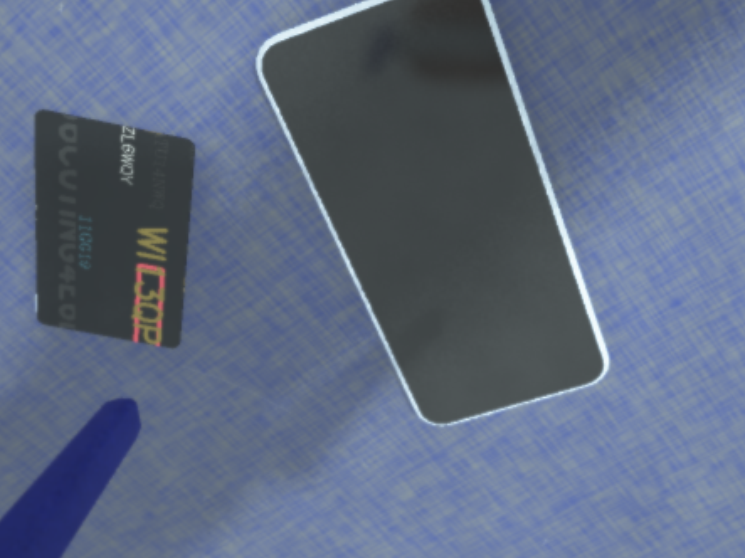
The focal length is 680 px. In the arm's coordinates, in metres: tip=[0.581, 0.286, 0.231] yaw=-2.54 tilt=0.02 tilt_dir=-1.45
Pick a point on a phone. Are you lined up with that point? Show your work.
Phone: pixel (438, 197)
Where the gripper would land: (469, 152)
Offset right in the picture ~ -0.010 m
Offset up in the picture ~ -0.016 m
Picture right, in the arm's axes = (cos(yaw), sin(yaw)) = (cos(-2.54), sin(-2.54)) = (-0.824, -0.566)
Picture up, in the arm's axes = (-sin(yaw), cos(yaw)) = (0.566, -0.824)
Move = offset right * picture right + offset up * picture up = -0.010 * (-0.824, -0.566) + (-0.016) * (0.566, -0.824) = (-0.001, 0.019) m
Target = tip + move = (0.581, 0.286) + (-0.001, 0.019) = (0.580, 0.305) m
Length of the move = sqrt((-0.001)**2 + 0.019**2) = 0.019 m
Lined up (within 0.02 m)? 0.019 < 0.02, so yes
